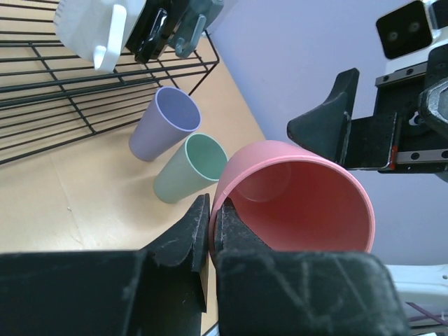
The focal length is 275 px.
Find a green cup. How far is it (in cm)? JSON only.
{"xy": [189, 168], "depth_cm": 40.6}
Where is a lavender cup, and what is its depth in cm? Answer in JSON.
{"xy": [164, 122], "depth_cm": 41.4}
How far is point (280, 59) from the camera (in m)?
0.795
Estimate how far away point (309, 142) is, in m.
0.223
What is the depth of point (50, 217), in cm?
36.0
